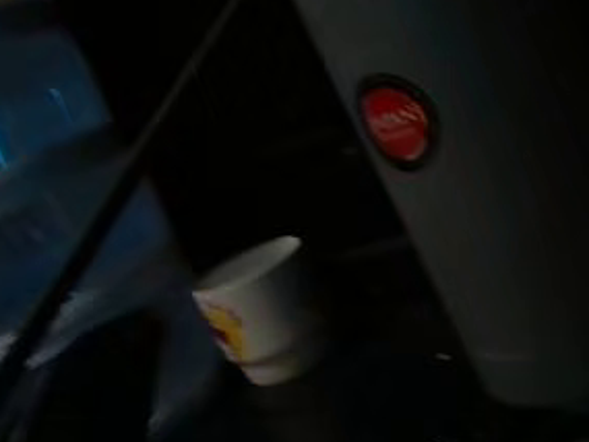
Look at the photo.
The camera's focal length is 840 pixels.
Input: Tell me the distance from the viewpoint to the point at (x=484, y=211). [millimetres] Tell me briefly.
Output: The point at (x=484, y=211) is at a depth of 372 millimetres.
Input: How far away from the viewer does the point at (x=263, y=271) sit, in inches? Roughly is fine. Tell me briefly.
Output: The range from the camera to the point at (x=263, y=271) is 22 inches.
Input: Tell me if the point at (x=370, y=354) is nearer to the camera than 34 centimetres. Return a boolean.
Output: False
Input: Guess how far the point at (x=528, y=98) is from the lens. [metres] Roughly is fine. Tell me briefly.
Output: Seen from the camera, the point at (x=528, y=98) lies at a depth of 0.35 metres.
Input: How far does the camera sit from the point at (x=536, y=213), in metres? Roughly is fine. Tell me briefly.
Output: The distance from the camera to the point at (x=536, y=213) is 0.37 metres.
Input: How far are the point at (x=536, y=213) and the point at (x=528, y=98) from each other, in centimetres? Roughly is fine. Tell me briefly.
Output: The distance of the point at (x=536, y=213) from the point at (x=528, y=98) is about 5 centimetres.
